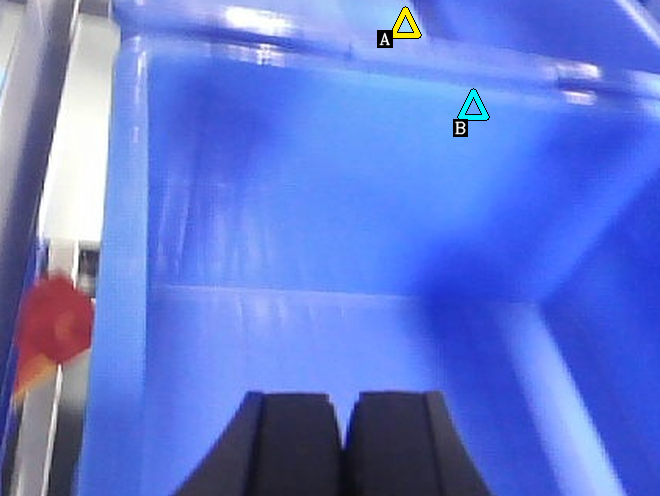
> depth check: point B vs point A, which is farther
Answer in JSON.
{"value": "point A"}
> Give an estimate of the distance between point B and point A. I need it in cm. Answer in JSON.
{"value_cm": 40.5}
